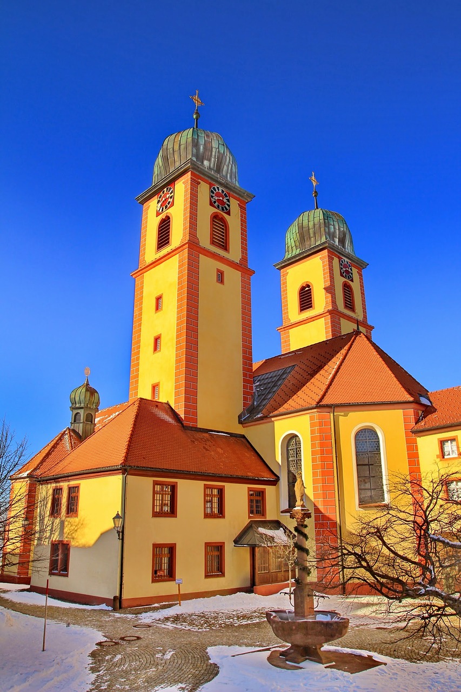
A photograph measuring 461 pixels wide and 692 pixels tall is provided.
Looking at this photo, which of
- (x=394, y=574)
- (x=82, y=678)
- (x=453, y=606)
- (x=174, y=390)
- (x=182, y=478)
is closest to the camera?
(x=453, y=606)

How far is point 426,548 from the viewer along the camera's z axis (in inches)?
323

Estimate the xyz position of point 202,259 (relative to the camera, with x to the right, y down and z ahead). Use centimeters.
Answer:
(-142, -439, 2769)

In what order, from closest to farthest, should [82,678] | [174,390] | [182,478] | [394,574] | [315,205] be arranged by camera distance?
1. [82,678]
2. [394,574]
3. [182,478]
4. [174,390]
5. [315,205]

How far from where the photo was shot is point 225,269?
2883 centimetres

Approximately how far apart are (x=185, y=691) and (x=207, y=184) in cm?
2507

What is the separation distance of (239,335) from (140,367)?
538 centimetres

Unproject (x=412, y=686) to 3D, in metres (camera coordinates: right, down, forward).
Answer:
(3.14, 5.87, 9.44)

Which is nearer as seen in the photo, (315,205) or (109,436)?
(109,436)

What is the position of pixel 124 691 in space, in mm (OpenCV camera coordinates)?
(-1809, 5872, 9289)

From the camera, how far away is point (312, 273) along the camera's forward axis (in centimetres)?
3756

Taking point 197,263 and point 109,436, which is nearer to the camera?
point 109,436

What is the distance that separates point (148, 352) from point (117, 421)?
558cm

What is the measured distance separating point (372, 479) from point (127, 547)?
31.1ft

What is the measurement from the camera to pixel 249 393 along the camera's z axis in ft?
91.6

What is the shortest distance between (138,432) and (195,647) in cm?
995

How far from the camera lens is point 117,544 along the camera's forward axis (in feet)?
59.6

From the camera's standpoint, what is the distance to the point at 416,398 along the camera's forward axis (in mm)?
21922

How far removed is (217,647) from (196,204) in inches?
851

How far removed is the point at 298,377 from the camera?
1045 inches

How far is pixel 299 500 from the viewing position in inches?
512

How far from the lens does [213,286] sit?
27.8 meters

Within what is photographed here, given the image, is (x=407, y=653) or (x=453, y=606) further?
(x=407, y=653)
